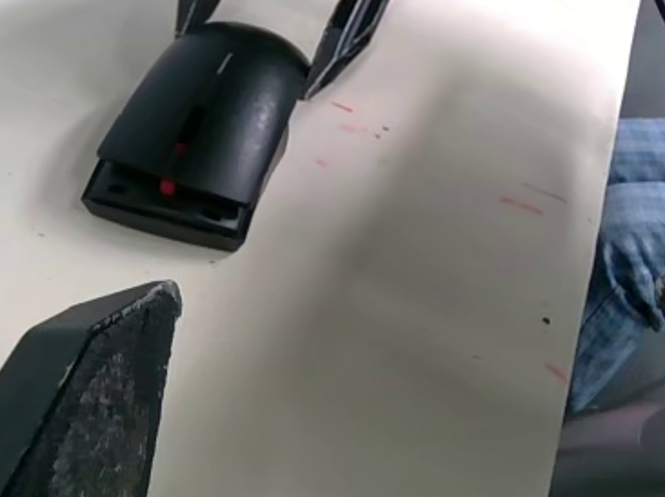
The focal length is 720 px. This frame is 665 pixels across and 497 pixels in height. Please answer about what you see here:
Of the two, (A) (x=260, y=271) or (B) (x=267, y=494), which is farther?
(A) (x=260, y=271)

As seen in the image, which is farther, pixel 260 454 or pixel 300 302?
pixel 300 302

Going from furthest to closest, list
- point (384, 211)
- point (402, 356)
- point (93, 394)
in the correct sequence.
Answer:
point (384, 211) → point (402, 356) → point (93, 394)

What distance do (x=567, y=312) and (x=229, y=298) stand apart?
0.128m

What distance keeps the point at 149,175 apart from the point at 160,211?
13 mm

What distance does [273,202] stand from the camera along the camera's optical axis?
287 mm

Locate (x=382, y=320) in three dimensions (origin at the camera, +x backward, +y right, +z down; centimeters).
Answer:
(-24.6, 1.8, 2.4)

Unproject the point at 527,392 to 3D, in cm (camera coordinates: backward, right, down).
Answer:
(-23.5, 6.5, 4.7)

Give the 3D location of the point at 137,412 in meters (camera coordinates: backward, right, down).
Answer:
(-0.087, -0.023, 0.019)

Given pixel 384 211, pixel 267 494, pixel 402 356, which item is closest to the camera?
pixel 267 494

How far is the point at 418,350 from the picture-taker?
0.238 meters

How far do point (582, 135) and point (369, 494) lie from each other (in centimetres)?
26.7

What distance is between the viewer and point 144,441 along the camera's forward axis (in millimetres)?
91

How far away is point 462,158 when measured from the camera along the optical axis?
1.123ft

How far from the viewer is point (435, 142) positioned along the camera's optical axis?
347mm

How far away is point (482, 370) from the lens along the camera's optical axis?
0.238 m

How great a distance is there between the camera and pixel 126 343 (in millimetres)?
84

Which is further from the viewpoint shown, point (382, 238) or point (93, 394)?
point (382, 238)

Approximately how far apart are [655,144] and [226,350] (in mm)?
848

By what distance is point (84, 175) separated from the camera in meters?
0.275

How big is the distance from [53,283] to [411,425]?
0.398 ft

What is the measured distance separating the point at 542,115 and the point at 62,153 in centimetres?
25.5

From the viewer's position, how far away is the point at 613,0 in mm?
645
